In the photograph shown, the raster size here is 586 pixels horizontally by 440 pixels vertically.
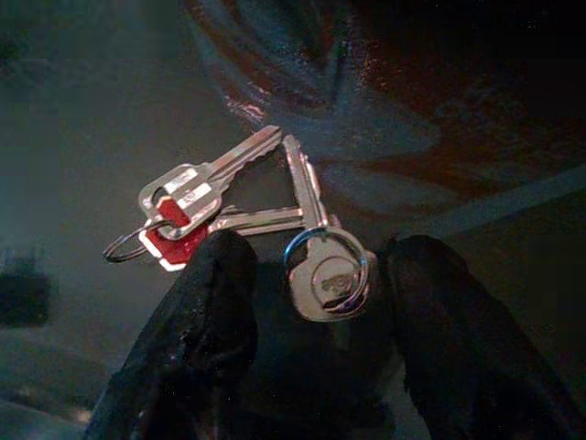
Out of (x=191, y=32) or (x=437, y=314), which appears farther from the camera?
(x=191, y=32)

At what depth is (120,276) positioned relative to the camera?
0.365ft

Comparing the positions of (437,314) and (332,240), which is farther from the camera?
(332,240)

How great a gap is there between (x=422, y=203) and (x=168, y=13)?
0.349ft

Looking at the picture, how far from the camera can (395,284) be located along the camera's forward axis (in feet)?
0.277

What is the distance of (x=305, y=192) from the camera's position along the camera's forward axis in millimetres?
109

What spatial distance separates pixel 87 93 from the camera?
124mm

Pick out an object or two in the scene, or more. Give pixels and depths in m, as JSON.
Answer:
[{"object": "keys", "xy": [243, 225], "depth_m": 0.114}]

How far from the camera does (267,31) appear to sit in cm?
12.0

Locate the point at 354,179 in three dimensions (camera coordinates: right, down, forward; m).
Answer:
(0.020, -0.011, 0.119)

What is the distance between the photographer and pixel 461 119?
0.385ft

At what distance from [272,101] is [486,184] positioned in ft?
0.239

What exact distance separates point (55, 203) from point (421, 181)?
0.116 metres

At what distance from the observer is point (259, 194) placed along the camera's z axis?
0.386ft

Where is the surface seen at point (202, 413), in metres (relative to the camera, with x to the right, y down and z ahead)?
(-0.015, 0.034, 0.064)

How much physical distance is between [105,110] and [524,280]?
0.461ft

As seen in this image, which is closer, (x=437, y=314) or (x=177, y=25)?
(x=437, y=314)

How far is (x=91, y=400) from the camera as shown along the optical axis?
105mm
